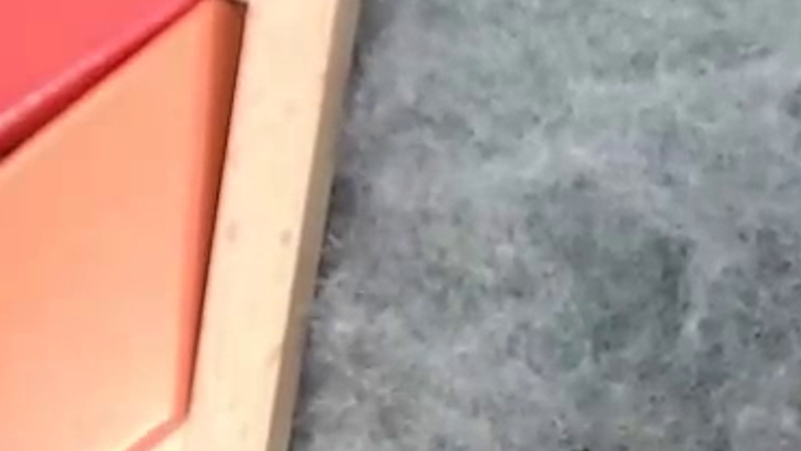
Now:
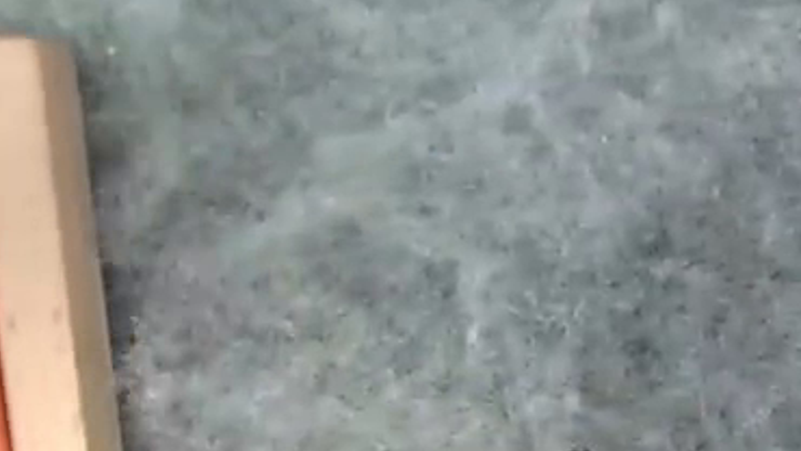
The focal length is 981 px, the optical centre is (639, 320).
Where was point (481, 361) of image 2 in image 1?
[692, 352]
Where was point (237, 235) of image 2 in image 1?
[452, 165]
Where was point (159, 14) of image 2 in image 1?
out of view
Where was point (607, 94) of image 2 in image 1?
out of view
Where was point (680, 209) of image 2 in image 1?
out of view
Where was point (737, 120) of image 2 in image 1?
out of view
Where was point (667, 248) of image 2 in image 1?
out of view
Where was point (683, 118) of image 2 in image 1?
out of view
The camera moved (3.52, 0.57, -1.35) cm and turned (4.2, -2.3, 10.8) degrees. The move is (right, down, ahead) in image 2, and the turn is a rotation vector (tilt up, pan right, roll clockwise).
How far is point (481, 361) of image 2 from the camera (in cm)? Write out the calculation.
In image 1: (692, 352)
Lens distortion: small
Corrected for the turn = (692, 352) rotated by (-4.2, 2.3, -10.8) degrees = (744, 410)
Parallax in x = 744 - 481 = 263 px
Pixels from centre = 744 - 639 = 105 px
Depth = (focal length × move right - pixels from centre × move ahead) / parallax = (981 × 3.52 - 105 × (-1.35)) / 263 = (3453.12 - (-141.75)) / 263 = 3594.87 / 263 = 13.7 cm
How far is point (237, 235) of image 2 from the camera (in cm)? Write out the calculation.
In image 1: (452, 165)
Lens distortion: small
Corrected for the turn = (452, 165) rotated by (-4.2, 2.3, -10.8) degrees = (475, 272)
Parallax in x = 475 - 237 = 238 px
Pixels from centre = 475 - 639 = -164 px
Depth = (focal length × move right - pixels from centre × move ahead) / parallax = (981 × 3.52 - (-164) × (-1.35)) / 238 = (3453.12 - 221.4) / 238 = 3231.72 / 238 = 13.6 cm
